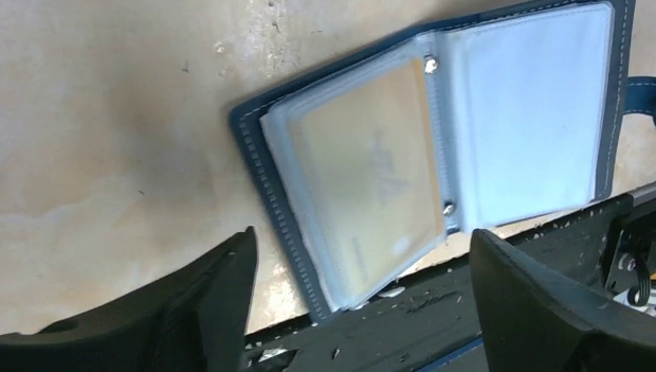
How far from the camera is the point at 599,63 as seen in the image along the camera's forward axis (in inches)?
6.62

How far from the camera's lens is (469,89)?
0.174m

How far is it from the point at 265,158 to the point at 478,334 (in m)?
0.190

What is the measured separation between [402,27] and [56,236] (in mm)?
133

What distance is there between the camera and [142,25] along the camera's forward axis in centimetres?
12.9

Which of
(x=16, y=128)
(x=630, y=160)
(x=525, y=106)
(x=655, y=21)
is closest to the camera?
(x=16, y=128)

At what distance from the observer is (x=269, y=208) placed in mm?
167

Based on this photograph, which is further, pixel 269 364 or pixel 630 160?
pixel 630 160

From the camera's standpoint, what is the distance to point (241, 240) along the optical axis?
0.441 feet

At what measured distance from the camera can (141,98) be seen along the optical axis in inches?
5.34

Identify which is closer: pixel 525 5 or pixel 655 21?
pixel 525 5

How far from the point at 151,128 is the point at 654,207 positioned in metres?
0.342

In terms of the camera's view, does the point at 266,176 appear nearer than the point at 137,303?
No

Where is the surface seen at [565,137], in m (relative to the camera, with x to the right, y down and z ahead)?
(0.100, -0.021, 0.185)

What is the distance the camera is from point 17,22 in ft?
0.381

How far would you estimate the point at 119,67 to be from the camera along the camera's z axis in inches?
5.12

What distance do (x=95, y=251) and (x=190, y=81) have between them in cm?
6.1

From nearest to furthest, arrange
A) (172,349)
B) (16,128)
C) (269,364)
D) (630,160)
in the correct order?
1. (172,349)
2. (16,128)
3. (269,364)
4. (630,160)

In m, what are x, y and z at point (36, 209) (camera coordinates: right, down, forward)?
(-0.082, 0.007, 0.135)

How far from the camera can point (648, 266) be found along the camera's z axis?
0.331 m

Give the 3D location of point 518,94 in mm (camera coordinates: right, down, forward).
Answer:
(76, -36, 175)

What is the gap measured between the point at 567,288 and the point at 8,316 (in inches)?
6.06

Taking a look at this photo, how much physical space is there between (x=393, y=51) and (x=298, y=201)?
0.207ft
